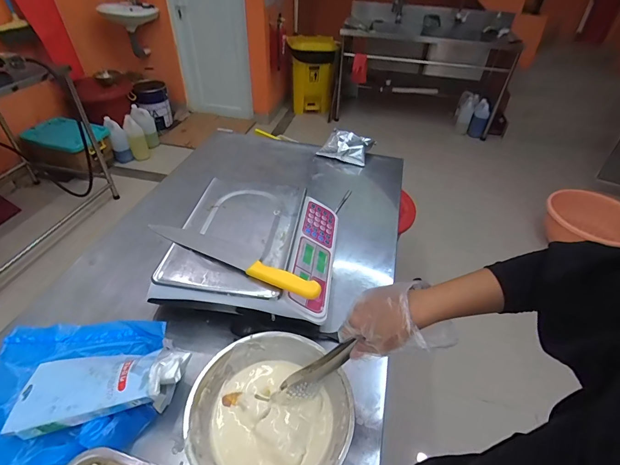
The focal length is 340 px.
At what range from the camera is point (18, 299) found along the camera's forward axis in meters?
1.772

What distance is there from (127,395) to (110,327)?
200mm

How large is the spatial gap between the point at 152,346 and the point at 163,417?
134 millimetres

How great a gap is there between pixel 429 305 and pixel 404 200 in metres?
1.353

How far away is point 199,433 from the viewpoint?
46.8 cm

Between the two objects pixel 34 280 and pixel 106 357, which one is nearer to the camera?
pixel 106 357

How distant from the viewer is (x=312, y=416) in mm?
509

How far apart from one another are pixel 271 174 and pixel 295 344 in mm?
659

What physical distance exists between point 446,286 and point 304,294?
0.755 feet

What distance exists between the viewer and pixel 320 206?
81.7 cm

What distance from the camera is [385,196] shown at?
103.0cm

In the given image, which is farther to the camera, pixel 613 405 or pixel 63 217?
pixel 63 217

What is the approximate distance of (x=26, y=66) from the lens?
1.785 m

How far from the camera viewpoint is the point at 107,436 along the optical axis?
1.506 ft

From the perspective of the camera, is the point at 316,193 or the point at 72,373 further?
the point at 316,193

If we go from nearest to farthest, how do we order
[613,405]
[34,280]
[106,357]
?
1. [613,405]
2. [106,357]
3. [34,280]

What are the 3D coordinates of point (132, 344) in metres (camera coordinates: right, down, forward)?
(-0.313, 0.198, 0.599)

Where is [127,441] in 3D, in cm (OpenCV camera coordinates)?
(-25.3, 29.0, 47.0)

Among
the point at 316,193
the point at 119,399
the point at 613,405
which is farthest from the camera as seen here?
the point at 316,193

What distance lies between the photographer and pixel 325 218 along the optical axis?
2.636 feet

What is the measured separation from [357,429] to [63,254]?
2.168 m

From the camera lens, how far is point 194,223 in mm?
700

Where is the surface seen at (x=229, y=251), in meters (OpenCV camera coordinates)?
(-0.152, 0.037, 0.639)
